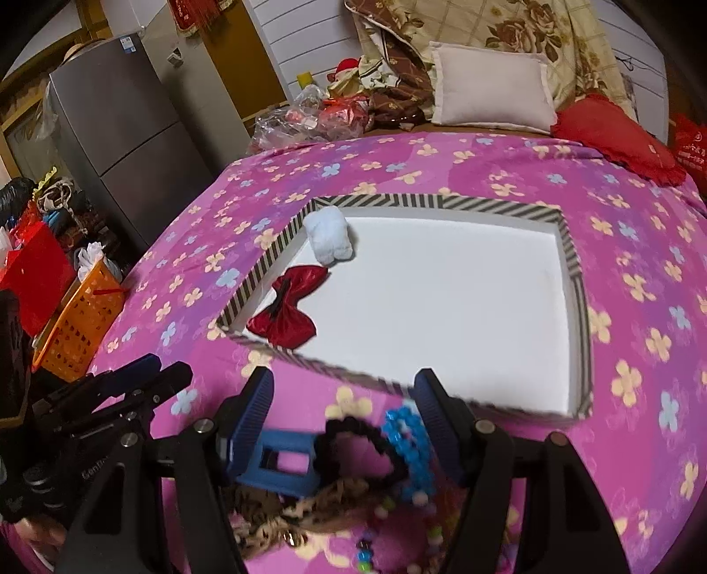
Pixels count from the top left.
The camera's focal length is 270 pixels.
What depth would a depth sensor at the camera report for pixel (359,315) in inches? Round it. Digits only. 10
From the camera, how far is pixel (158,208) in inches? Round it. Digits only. 41
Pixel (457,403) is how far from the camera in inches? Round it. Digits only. 3
